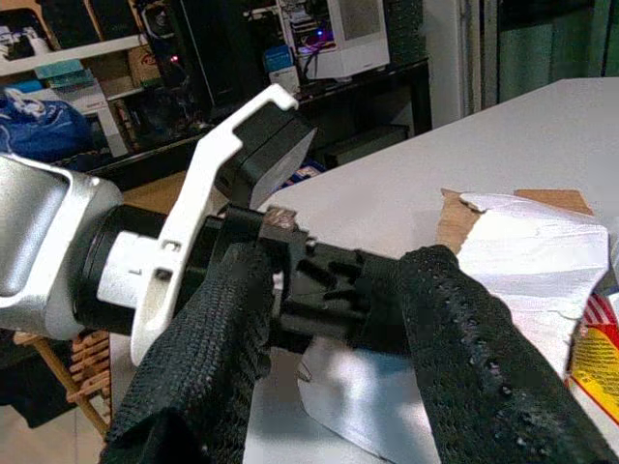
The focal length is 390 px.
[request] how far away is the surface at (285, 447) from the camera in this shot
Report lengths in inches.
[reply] 6.5 inches
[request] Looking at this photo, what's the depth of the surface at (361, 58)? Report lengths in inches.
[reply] 46.2 inches
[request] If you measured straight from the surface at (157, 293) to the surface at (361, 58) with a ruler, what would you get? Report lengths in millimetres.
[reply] 1196 millimetres
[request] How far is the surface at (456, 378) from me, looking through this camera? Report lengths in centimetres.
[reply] 6.6 centimetres
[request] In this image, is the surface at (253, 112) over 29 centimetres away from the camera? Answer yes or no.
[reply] no
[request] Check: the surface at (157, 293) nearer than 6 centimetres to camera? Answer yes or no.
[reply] no
